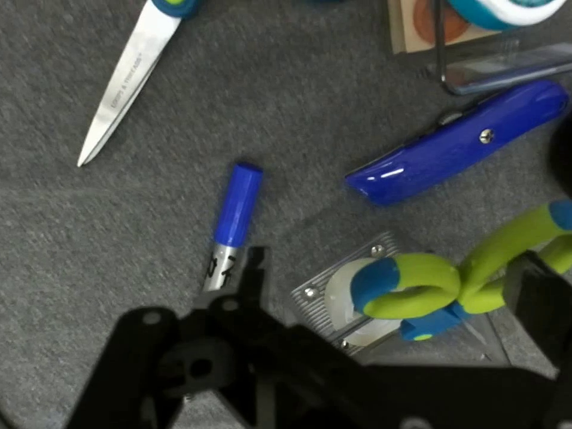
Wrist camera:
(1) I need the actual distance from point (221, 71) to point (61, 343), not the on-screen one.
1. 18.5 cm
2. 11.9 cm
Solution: 1.
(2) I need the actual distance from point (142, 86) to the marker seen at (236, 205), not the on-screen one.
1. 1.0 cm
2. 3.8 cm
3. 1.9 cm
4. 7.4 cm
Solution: 4.
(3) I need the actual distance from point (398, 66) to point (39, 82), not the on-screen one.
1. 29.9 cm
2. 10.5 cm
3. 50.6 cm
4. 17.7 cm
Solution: 4.
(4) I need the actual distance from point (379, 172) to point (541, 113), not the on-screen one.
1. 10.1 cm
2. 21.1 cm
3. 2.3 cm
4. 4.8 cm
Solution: 1.
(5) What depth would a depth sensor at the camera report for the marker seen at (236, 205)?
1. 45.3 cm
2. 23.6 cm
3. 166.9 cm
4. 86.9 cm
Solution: 2.
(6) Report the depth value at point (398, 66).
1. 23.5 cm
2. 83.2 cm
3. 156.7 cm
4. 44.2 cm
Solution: 1.
